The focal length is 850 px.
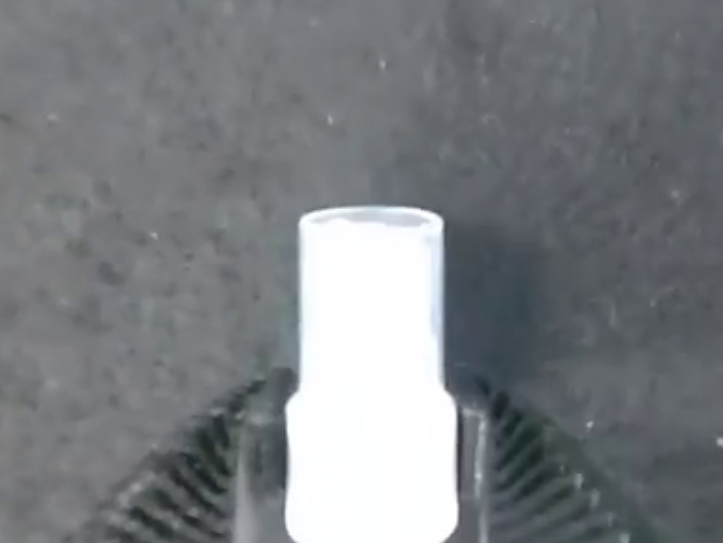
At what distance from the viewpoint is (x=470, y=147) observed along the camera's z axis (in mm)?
119

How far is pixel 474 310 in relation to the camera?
0.127m

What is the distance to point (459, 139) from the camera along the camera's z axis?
119 mm

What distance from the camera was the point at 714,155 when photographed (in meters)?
0.117

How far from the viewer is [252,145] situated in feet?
0.402

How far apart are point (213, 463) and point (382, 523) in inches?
0.93

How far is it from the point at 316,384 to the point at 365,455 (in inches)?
0.45

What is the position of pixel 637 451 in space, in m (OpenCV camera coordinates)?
(0.043, 0.028, 0.131)

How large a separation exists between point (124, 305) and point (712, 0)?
9.4 centimetres

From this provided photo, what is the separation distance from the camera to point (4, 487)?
0.144 m

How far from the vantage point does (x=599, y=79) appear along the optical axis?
115 mm

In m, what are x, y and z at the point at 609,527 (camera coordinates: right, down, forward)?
(0.028, 0.029, 0.094)

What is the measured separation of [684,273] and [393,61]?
52 mm

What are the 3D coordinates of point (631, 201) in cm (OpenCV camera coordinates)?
(3.8, -1.0, 11.9)

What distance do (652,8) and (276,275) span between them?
0.211 feet

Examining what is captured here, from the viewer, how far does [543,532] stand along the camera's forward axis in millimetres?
95

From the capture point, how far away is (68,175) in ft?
0.416
